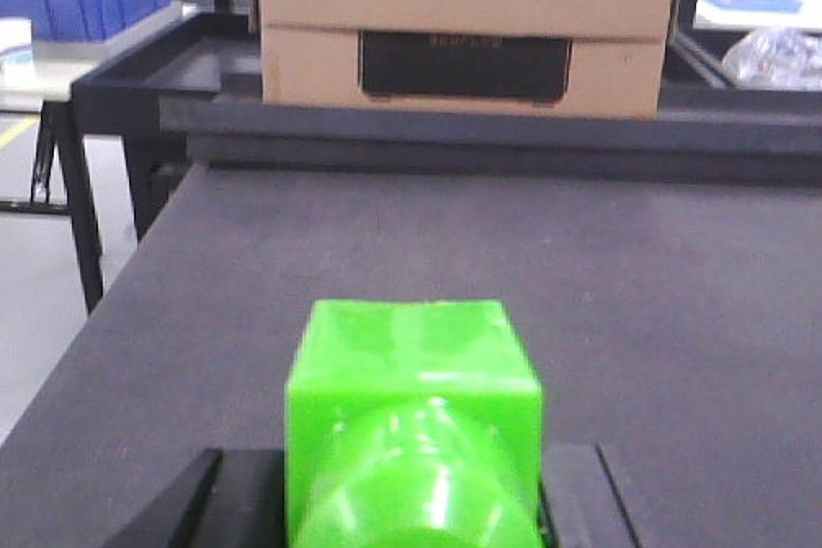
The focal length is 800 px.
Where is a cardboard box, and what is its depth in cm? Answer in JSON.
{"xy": [466, 4], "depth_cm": 89.3}
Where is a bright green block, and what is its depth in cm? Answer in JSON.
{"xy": [415, 452], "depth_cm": 8.7}
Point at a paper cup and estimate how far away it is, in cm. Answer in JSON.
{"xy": [8, 41], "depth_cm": 136.2}
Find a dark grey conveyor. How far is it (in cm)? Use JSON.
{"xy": [677, 339], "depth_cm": 66.7}
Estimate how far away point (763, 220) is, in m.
0.874
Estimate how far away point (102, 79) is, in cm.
134.0
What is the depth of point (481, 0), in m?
0.892
